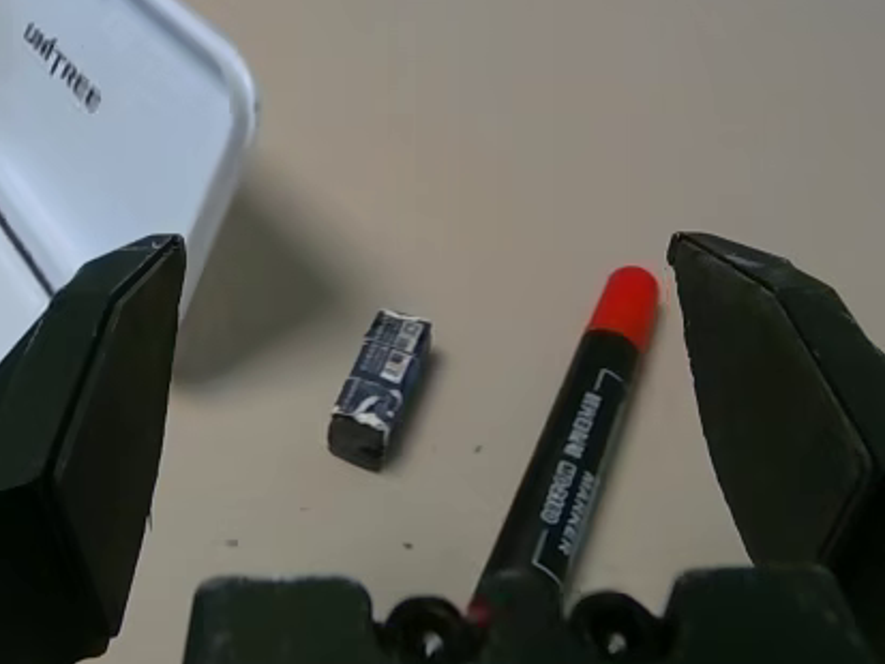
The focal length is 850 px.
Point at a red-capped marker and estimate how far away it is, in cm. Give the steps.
Position in the image: (538, 542)
Endpoints: (540, 437), (605, 464)
Apparent span = sqrt((605 - 540)^2 + (464 - 437)^2) = 70 px
True span ≈ 1.7 cm
Distance from the camera = focal length * true span / apparent span = 850 * 1.7 / 70 = 20.6 cm
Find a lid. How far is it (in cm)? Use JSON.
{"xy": [97, 108], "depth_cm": 24.2}
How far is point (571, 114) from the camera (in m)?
0.326
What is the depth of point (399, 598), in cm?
19.5
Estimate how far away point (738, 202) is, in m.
0.291
